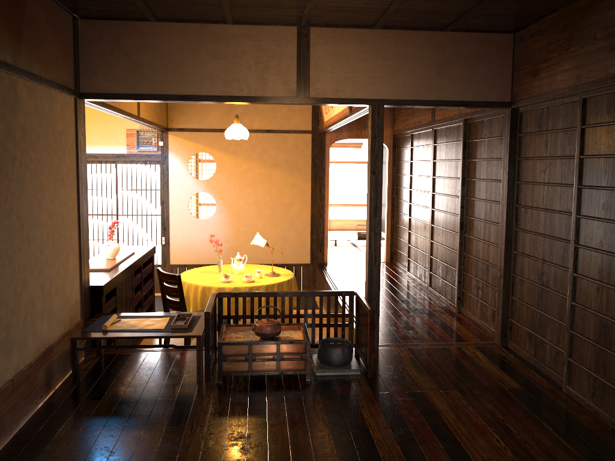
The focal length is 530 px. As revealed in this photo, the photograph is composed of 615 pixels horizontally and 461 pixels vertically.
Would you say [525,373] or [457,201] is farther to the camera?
[457,201]

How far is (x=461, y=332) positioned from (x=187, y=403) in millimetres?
2657

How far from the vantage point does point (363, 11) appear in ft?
12.4

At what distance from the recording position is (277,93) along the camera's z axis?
4183 millimetres

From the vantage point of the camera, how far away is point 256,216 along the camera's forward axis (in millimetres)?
8143

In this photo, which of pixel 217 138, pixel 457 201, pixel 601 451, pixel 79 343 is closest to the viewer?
pixel 601 451

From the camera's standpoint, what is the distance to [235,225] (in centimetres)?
813

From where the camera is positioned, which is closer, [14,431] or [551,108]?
[14,431]

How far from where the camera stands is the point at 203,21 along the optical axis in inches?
160

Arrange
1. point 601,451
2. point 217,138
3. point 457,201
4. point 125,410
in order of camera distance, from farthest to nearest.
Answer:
point 217,138
point 457,201
point 125,410
point 601,451

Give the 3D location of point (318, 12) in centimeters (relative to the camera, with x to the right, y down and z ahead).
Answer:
(8, -145, 382)

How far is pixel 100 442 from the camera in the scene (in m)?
2.90

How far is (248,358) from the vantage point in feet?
12.1

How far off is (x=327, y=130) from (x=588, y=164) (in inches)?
172

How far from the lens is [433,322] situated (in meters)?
5.22

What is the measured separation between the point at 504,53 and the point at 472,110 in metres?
0.90

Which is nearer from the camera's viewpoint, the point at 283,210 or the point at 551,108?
the point at 551,108

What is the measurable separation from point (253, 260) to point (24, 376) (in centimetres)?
517

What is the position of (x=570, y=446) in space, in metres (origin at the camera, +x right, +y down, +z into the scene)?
(1.43, 1.26, 2.90)

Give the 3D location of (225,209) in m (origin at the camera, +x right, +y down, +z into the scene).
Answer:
(-1.25, -0.09, 8.09)

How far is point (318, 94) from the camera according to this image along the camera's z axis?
421cm

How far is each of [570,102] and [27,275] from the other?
3.66m

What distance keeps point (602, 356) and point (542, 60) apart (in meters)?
2.09
